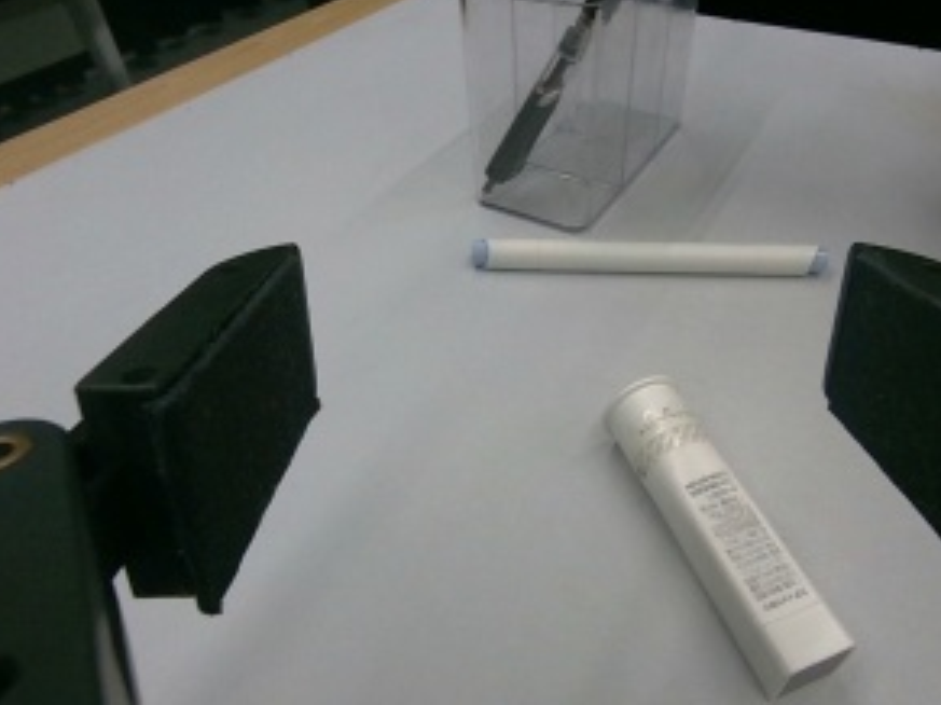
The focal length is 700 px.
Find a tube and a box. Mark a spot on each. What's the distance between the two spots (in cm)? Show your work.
Tube: pixel (725, 528), depth ≈ 18.2 cm
Box: pixel (628, 124), depth ≈ 32.1 cm
Gap across the image ≈ 14.3 cm
Depth gap = 32.1 - 18.2 = 13.9 cm
Distance = sqrt(gap across the image^2 + depth gap^2) = sqrt(14.3^2 + 13.9^2) = 19.9 cm
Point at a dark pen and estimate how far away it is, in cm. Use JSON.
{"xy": [554, 82], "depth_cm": 28.0}
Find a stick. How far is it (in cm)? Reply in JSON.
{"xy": [645, 257], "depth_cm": 29.2}
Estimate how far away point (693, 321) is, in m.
0.273
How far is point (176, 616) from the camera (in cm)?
19.2
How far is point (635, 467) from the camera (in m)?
0.210
